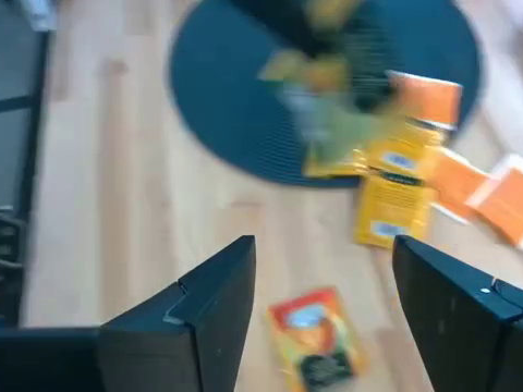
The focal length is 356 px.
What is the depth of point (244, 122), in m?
0.39
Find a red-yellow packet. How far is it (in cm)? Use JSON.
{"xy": [317, 334], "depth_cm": 29.9}
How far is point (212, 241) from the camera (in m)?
0.34
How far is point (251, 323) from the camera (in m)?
0.31
